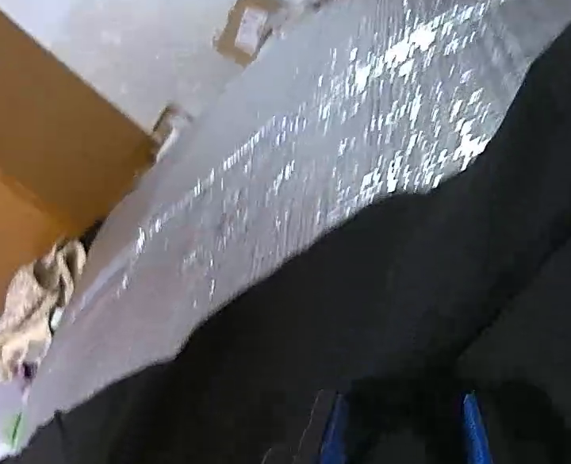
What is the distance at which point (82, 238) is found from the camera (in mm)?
1220

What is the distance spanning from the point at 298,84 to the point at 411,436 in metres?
0.405

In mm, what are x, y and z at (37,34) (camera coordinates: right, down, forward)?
(-954, -721, 1539)

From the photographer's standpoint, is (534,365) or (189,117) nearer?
(534,365)

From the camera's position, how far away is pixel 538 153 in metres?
0.151

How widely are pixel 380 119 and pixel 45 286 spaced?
1079 millimetres

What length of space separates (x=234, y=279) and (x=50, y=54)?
1.670 metres

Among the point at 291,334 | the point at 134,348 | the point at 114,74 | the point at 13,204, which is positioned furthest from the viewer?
the point at 114,74

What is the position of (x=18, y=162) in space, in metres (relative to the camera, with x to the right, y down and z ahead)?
(-0.822, -0.220, 1.316)

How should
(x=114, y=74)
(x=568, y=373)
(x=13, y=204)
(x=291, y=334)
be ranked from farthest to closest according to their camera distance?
1. (x=114, y=74)
2. (x=13, y=204)
3. (x=291, y=334)
4. (x=568, y=373)

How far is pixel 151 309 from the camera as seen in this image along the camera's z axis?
0.427 meters

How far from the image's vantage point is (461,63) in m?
0.269

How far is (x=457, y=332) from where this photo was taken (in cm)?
14.4

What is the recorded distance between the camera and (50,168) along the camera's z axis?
4.590 ft

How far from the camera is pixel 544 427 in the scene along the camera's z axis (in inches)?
4.29

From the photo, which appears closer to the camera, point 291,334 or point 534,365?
point 534,365

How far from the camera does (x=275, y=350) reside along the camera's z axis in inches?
8.87

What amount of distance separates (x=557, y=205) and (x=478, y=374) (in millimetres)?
60

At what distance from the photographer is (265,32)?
4.332 ft

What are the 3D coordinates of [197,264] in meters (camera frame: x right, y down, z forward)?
(-0.071, 0.025, 0.392)

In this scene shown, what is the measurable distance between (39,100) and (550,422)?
1713 mm

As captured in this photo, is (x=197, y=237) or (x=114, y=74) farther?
(x=114, y=74)

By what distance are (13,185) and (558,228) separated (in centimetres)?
146.4
